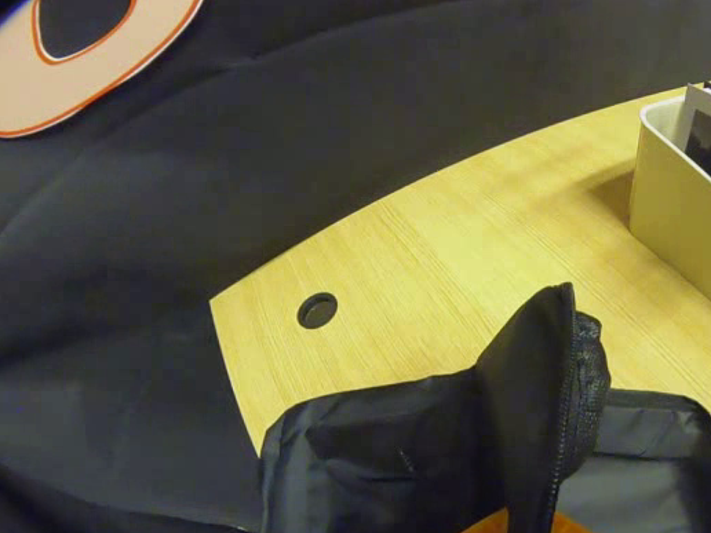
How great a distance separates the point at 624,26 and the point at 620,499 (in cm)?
78.7

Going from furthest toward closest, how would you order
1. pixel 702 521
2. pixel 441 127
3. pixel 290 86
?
pixel 441 127 > pixel 290 86 > pixel 702 521

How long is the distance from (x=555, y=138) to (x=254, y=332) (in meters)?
0.609

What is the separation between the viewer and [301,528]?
1.078 ft

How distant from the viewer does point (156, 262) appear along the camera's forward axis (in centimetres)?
59.1

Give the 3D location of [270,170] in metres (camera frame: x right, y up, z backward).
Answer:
(-0.120, 0.145, -0.575)

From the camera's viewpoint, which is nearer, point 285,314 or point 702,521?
point 702,521

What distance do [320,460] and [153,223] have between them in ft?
1.303

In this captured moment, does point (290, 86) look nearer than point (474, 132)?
Yes

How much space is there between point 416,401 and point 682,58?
32.90 inches

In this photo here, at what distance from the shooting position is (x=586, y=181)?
60.0 cm

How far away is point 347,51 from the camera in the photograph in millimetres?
474

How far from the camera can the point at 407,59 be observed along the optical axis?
507mm

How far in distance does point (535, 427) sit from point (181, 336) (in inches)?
26.71

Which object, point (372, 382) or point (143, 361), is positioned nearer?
point (372, 382)

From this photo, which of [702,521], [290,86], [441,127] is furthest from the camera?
[441,127]

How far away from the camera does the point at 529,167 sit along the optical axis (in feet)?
2.162

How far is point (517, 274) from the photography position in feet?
1.711

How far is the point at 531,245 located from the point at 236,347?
1.446 ft

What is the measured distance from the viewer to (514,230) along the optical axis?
575 millimetres

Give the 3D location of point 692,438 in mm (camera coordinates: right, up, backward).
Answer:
(283, -166, -269)

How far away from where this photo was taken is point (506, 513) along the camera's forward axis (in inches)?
4.22

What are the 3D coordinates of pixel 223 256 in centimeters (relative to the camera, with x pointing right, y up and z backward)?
(-20.0, 2.3, -64.6)
